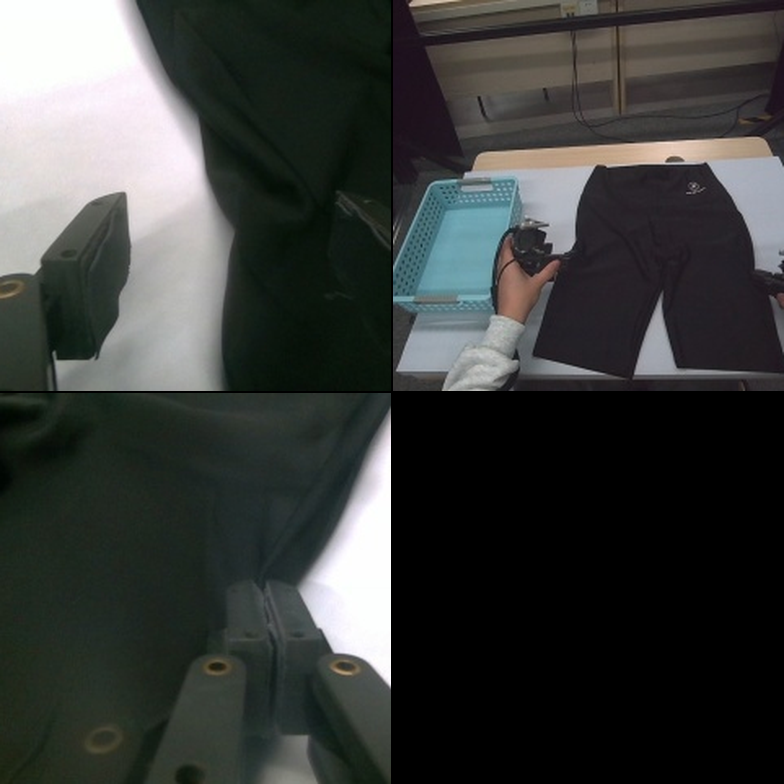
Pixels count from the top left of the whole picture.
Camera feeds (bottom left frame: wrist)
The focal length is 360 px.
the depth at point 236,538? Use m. 0.144 meters
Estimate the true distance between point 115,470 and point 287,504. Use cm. 8.6 centimeters
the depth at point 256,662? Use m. 0.078 meters
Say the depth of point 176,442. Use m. 0.170 meters
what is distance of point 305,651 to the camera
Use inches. 3.0 inches
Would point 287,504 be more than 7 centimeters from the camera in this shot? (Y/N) Y
